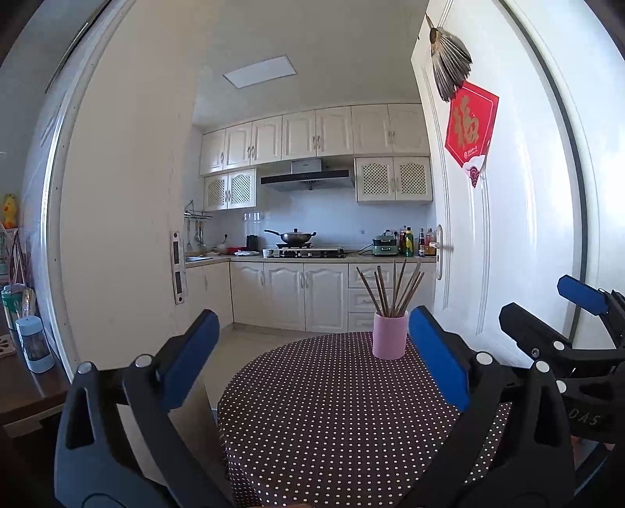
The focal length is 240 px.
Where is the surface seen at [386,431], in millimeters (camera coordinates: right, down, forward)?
(105, 275, 259)

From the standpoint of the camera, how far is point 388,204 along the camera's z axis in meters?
2.391

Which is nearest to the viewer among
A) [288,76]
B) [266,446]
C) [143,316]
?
[266,446]

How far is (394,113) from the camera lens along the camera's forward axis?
203.0cm

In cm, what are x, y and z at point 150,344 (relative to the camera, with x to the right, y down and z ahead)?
(-27.4, 17.2, 31.0)

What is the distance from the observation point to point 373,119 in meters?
2.086

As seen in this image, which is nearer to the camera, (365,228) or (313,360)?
(313,360)

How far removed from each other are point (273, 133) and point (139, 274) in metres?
2.342

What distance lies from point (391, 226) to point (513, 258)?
6.452 ft

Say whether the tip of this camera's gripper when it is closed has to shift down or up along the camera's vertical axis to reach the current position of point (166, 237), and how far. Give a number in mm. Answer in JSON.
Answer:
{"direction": "up", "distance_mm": 43}

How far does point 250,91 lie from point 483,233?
6.997 feet

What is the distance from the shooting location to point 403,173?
213.6 cm

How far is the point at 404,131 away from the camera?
2.020 m

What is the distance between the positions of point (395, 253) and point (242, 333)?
161.7 centimetres

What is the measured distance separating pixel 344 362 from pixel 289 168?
2.248 m

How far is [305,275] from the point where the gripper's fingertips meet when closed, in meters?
2.010

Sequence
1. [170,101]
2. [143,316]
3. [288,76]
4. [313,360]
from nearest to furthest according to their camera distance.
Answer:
[143,316]
[170,101]
[313,360]
[288,76]

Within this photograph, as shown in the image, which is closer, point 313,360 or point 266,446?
point 266,446

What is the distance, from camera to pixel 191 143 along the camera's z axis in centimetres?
240.2

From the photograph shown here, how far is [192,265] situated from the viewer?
179.3 centimetres

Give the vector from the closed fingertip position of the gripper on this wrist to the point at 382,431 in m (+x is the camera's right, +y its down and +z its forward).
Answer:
(0.100, 0.240, 0.128)

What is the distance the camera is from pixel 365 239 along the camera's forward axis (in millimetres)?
2478

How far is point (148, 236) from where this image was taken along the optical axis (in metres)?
0.335

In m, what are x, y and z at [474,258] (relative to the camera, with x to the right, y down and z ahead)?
(0.533, 0.058, 0.677)

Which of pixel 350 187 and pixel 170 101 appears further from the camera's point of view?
pixel 350 187

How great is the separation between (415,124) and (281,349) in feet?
7.430

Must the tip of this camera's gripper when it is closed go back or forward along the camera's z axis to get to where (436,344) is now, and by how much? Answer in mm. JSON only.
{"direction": "back", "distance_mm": 47}
